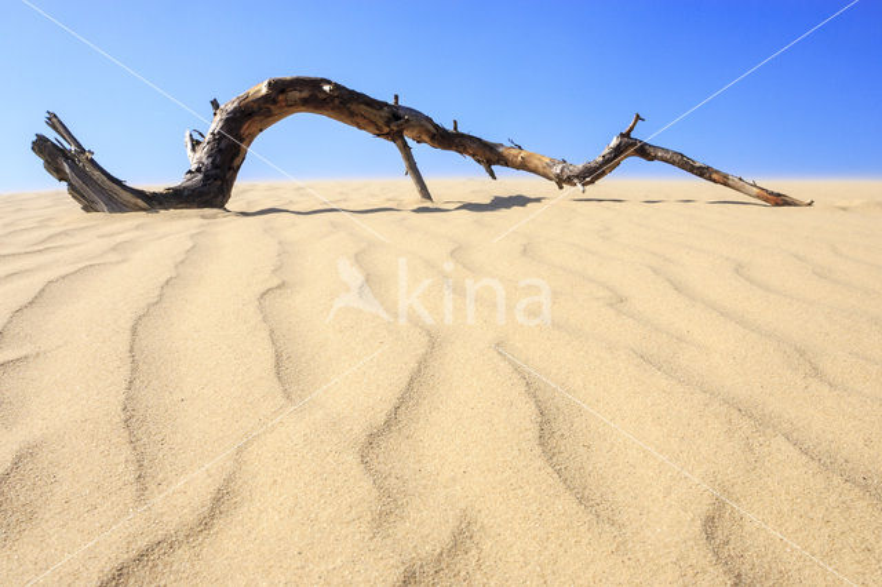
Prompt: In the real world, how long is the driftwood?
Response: 6.7 feet

